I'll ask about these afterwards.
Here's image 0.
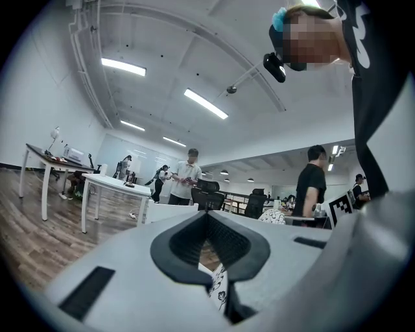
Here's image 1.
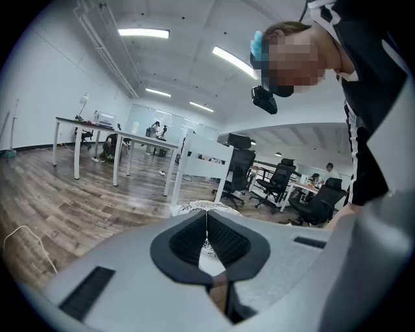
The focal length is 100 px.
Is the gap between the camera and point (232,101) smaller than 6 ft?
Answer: no
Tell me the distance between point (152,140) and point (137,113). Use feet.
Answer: 16.6
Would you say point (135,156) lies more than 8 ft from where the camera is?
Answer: yes
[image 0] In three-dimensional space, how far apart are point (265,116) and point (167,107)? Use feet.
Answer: 12.3
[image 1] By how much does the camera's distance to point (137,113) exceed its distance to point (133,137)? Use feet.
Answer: 10.7
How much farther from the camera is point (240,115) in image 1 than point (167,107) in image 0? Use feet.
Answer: 2.8
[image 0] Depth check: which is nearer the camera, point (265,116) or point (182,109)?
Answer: point (265,116)
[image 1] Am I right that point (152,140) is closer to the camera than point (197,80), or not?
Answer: yes
